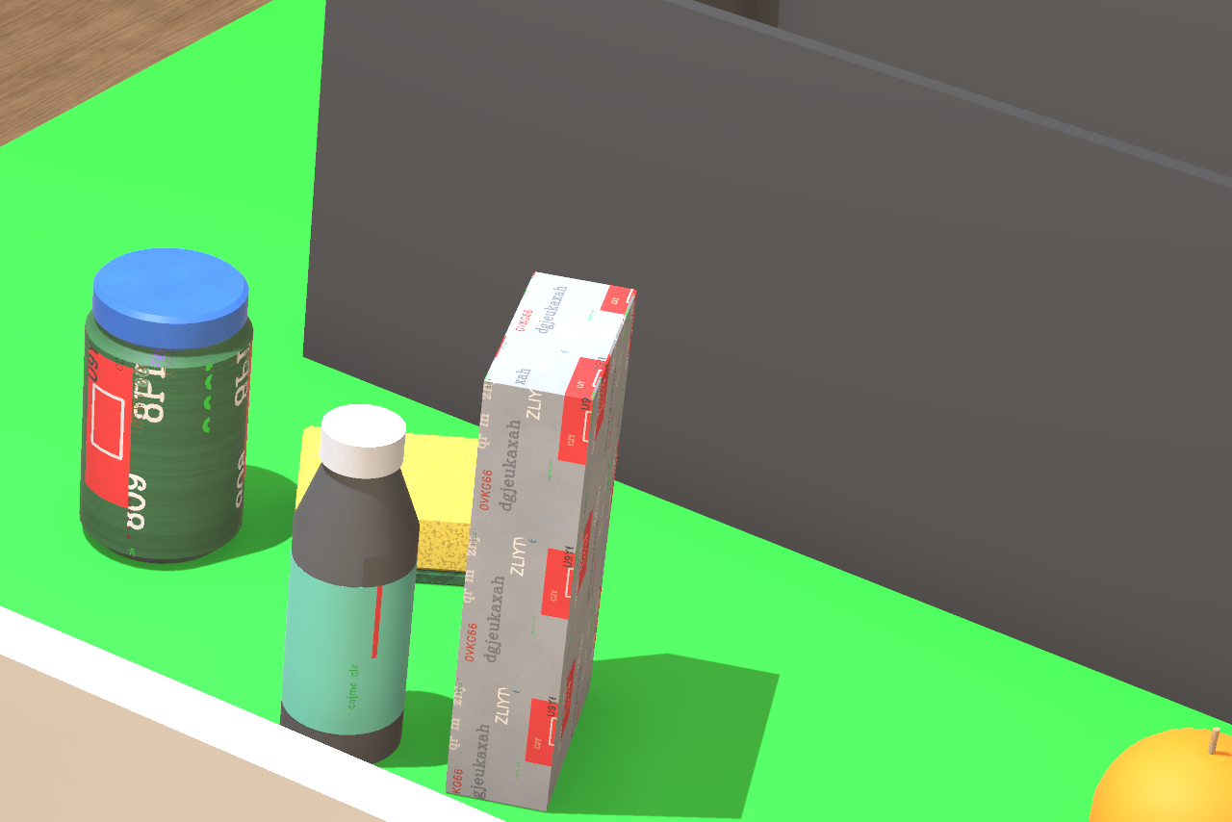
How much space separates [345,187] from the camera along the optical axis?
152.2 cm

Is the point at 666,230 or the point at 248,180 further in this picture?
the point at 248,180

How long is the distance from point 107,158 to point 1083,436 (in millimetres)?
562

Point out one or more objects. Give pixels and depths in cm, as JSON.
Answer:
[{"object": "box", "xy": [538, 538], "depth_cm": 124.3}, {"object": "jar", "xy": [166, 405], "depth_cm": 137.4}]

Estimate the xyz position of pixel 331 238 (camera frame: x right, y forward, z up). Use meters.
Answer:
(-0.123, 1.537, 0.074)

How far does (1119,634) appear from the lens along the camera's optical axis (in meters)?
1.406

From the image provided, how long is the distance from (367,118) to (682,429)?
18.7cm

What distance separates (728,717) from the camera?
1.364 meters

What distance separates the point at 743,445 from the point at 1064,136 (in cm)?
21.2

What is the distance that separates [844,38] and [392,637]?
2.086 feet

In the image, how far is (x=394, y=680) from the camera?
1302 millimetres

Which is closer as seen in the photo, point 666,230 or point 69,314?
point 666,230

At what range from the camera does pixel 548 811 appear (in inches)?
51.20

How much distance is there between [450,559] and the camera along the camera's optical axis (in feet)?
4.651

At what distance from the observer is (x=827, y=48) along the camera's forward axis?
1.376m

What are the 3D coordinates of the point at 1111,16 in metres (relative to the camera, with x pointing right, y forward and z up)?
(0.242, 1.745, 0.193)

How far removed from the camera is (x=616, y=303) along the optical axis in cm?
127.3
